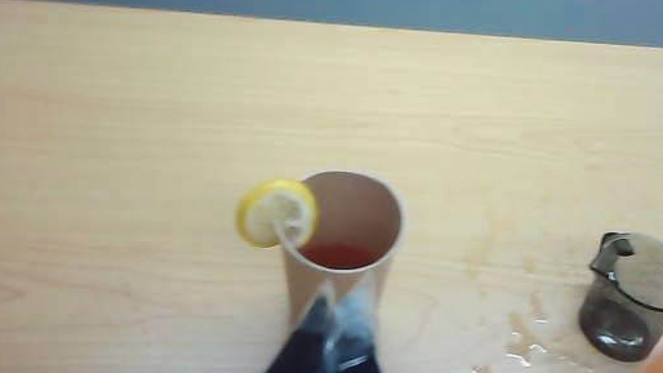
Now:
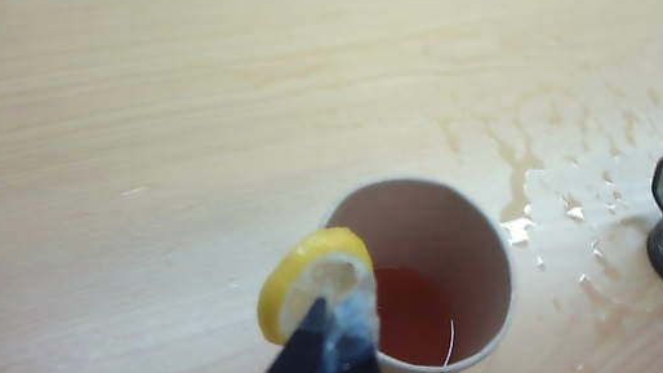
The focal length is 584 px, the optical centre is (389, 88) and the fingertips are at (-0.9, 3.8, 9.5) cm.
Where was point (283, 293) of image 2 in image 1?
[250, 204]
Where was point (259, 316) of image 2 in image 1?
[236, 217]
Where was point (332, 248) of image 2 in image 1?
[287, 189]
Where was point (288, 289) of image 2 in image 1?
[253, 203]
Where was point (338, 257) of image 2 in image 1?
[290, 196]
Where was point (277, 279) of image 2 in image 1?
[249, 195]
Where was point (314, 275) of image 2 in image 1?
[273, 202]
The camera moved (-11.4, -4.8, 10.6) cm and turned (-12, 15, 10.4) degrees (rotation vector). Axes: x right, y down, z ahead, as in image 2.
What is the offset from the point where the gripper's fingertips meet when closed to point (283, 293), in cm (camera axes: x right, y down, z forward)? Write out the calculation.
Match in image 1: (250, 204)
Lens distortion: small
With the camera's turn undone = (250, 204) rotated by (12, -15, -10.4) degrees = (95, 125)
Parallax in x = 95 − 283 = -188 px
Pixels from centre = 95 − 389 = -294 px
Depth = (focal length × move right − pixels from centre × move ahead) ÷ parallax = (584 × (-11.4) − (-294) × 10.6) ÷ (-188) = (-6657.6 − (-3116.4)) ÷ (-188) = -3541.2 ÷ (-188) = 18.8 cm
Right of the camera = (x − centre x) × depth ÷ focal length = (283 − 389) × 18.8 ÷ 584 = -3.4 cm
Down from the camera = (y − centre y) × depth ÷ focal length = (293 − 88) × 18.8 ÷ 584 = 6.6 cm
Offset = (right, down, depth) − fingertips = (-3.4, 6.6, 18.8) − (-0.9, 3.8, 9.5) = (-2.5, 2.8, 9.3) cm
Would the fingertips close on that exact spot? no
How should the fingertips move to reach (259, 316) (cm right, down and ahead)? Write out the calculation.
Match in image 1: (236, 217)
Lens distortion: small
With the camera's turn undone = (236, 217) rotated by (12, -15, -10.4) degrees = (82, 141)
Parallax in x = 82 − 259 = -177 px
Pixels from centre = 82 − 389 = -307 px
Depth = (focal length × move right − pixels from centre × move ahead) ÷ parallax = (584 × (-11.4) − (-307) × 10.6) ÷ (-177) = (-6657.6 − (-3254.2)) ÷ (-177) = -3403.4 ÷ (-177) = 19.2 cm
Right of the camera = (x − centre x) × depth ÷ focal length = (259 − 389) × 19.2 ÷ 584 = -4.3 cm
Down from the camera = (y − centre y) × depth ÷ focal length = (316 − 88) × 19.2 ÷ 584 = 7.5 cm
Offset = (right, down, depth) − fingertips = (-4.3, 7.5, 19.2) − (-0.9, 3.8, 9.5) = (-3.4, 3.7, 9.7) cm
Would the fingertips close on that exact spot? no
